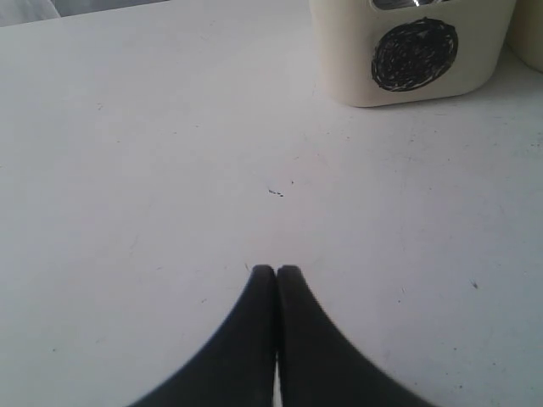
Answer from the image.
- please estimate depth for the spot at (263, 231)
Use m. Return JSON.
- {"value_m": 0.293}
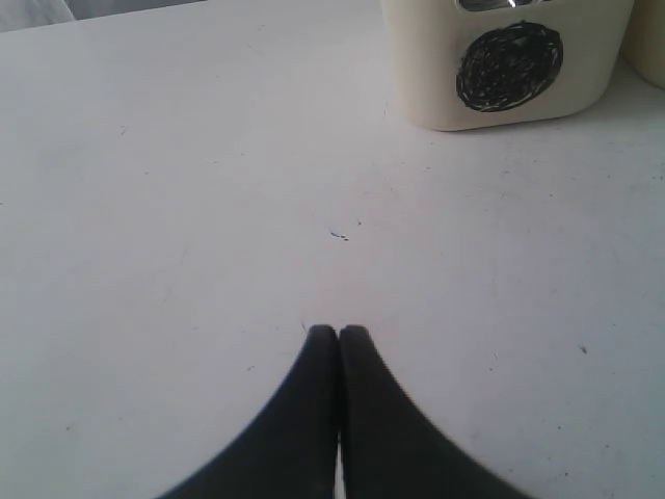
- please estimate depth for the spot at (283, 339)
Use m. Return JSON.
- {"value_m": 0.271}
